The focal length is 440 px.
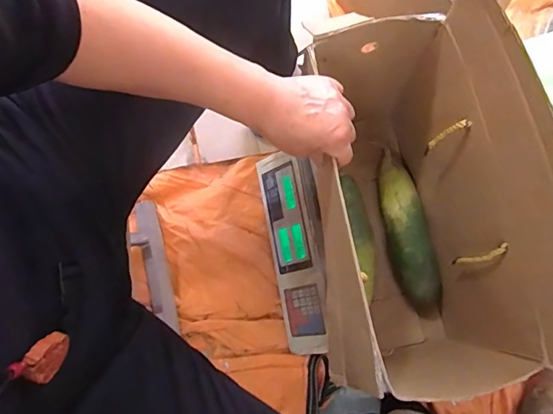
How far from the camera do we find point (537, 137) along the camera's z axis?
1.182 ft

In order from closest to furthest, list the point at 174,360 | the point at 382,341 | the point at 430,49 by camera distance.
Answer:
the point at 174,360
the point at 430,49
the point at 382,341

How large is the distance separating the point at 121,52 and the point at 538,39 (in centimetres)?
50.7

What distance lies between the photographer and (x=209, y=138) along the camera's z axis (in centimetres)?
81.6

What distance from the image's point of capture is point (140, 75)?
0.34 meters

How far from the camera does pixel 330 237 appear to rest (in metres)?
0.48

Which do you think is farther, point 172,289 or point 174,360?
point 172,289

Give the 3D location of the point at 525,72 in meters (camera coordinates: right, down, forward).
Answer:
(0.200, -0.108, 0.358)

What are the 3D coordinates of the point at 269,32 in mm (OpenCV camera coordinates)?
(-8, -182, 461)

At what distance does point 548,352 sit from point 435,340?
0.847ft

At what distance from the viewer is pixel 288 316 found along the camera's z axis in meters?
0.74

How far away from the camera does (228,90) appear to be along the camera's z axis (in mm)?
360

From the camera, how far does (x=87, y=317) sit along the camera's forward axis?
38.7 centimetres

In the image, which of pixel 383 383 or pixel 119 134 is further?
pixel 119 134

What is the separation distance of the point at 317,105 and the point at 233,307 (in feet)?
1.50

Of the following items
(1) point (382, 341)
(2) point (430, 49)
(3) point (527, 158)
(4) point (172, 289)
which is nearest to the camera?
(3) point (527, 158)

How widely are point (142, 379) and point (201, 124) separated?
510 mm

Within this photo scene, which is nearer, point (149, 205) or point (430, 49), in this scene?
point (430, 49)

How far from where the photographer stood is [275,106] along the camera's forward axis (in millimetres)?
380

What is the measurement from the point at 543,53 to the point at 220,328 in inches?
24.31

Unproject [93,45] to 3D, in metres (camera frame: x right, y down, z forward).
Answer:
(-0.128, -0.112, 0.308)

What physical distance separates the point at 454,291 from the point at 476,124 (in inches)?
9.08

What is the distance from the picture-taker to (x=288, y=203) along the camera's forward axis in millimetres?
739
